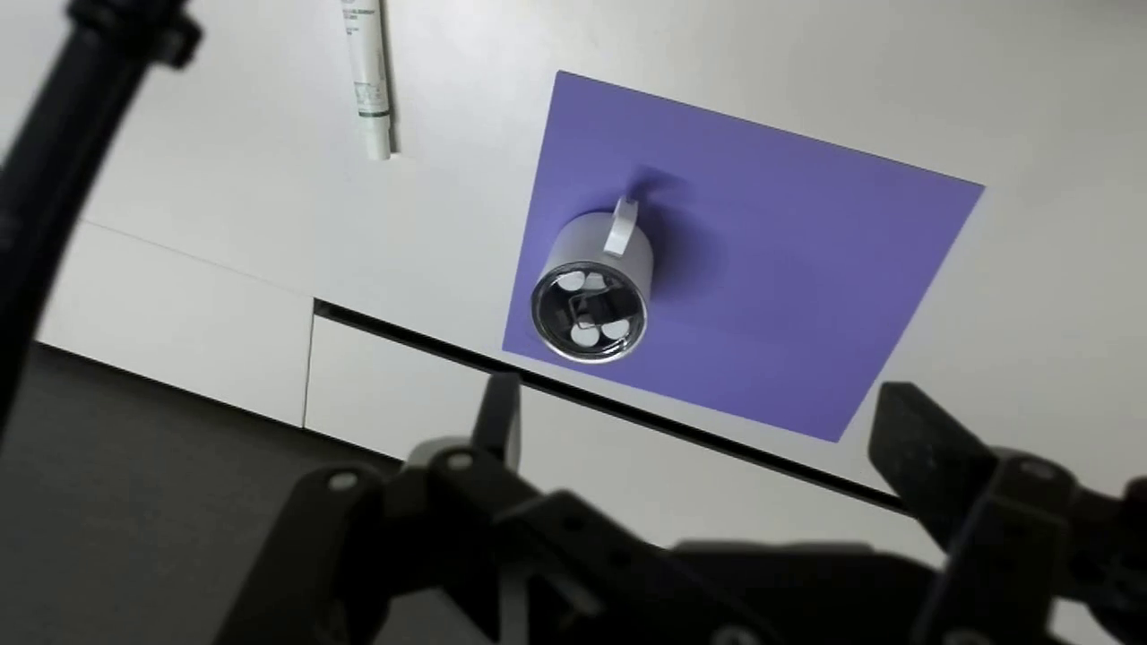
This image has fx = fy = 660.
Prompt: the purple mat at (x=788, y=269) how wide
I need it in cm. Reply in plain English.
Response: Best guess: 32.6 cm.

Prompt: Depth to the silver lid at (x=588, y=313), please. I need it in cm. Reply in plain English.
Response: Roughly 48.2 cm from the viewpoint.

